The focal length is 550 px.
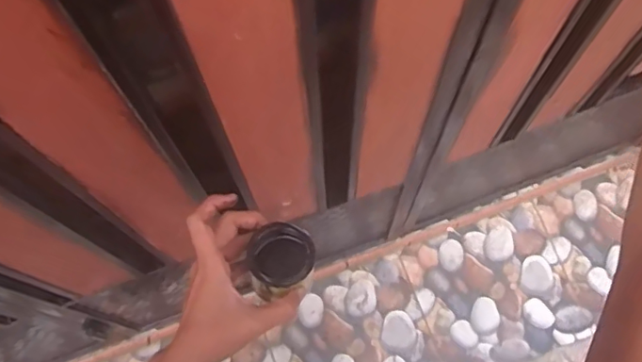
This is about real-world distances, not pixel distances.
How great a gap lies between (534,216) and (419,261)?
353mm

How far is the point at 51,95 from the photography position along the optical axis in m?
0.464

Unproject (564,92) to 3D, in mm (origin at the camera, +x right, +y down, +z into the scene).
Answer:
(402, -146, 912)

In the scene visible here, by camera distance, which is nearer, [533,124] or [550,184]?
[533,124]

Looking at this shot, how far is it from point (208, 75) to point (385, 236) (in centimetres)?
92.7

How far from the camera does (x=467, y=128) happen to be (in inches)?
34.94

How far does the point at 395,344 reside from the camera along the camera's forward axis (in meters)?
1.459

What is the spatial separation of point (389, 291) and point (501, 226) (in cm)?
36.3

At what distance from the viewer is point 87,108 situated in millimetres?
501

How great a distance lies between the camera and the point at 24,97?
45.0cm

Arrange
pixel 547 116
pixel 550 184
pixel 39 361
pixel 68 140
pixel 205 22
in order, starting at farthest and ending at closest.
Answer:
pixel 550 184
pixel 39 361
pixel 547 116
pixel 68 140
pixel 205 22

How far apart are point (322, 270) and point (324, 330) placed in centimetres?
15.7

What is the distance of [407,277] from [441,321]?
14.4 centimetres

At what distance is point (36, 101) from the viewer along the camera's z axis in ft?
1.512

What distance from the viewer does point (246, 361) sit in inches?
56.71

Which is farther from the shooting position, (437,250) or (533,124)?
(437,250)

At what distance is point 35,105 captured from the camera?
0.464 m

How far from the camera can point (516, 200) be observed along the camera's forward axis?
5.010 feet

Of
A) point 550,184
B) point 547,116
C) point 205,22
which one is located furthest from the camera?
point 550,184

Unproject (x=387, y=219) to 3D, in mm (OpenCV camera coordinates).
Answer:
(156, 90, 1296)

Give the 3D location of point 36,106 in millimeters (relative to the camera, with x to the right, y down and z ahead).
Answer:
(-241, -63, 467)

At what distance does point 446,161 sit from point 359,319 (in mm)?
618

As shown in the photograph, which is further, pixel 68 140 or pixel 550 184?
pixel 550 184
